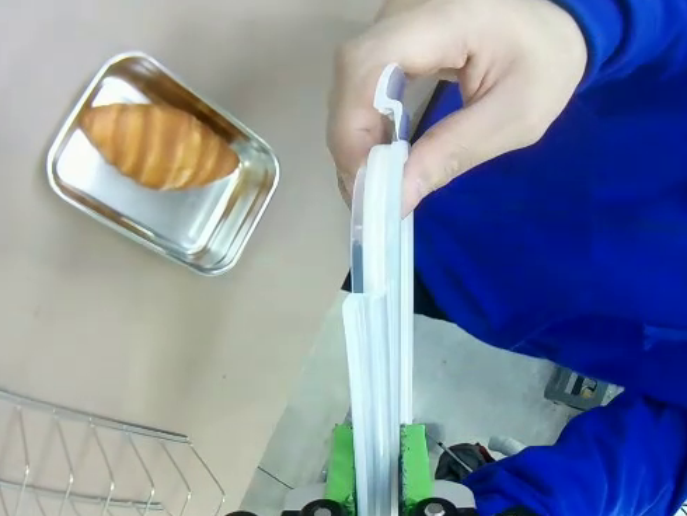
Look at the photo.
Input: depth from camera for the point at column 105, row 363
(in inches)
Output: Looks like 16.8 in.
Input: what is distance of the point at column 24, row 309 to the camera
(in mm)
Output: The depth is 369 mm.
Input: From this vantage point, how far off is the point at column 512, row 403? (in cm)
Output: Maybe 287.1 cm.
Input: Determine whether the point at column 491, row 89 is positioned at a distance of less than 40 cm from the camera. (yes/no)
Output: yes
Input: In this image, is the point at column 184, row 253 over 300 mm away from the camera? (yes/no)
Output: yes
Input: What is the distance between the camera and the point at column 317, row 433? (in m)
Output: 1.838 m, roughly.
